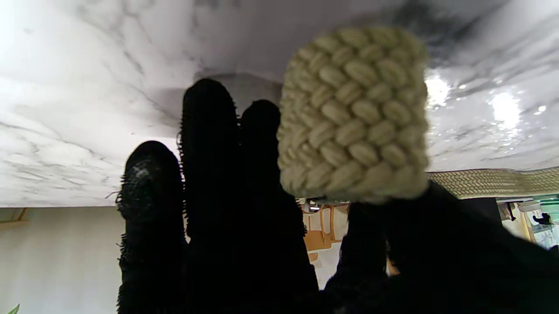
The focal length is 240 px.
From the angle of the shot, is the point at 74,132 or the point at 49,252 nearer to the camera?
the point at 74,132

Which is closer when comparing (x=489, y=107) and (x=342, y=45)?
(x=342, y=45)

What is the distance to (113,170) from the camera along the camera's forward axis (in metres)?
0.18

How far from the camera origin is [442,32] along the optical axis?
0.06 m

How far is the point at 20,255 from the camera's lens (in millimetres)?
381

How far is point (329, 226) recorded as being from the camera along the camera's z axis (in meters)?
0.77

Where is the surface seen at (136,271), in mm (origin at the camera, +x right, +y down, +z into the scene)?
(-55, 45, 95)

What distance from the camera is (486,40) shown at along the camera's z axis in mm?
65

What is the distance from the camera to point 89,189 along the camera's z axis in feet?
0.81

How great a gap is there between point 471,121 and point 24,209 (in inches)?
24.82

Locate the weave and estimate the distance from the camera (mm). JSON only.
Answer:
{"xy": [353, 114], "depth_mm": 59}

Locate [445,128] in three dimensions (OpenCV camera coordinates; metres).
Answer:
(0.096, -0.018, 0.133)

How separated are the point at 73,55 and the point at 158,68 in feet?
0.07

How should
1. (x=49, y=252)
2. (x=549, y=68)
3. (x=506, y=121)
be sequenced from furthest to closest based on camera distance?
(x=49, y=252) → (x=506, y=121) → (x=549, y=68)

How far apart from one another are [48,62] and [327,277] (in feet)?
2.53

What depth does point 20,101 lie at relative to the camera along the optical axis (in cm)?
8.0

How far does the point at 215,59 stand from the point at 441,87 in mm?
83

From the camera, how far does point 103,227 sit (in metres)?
0.44
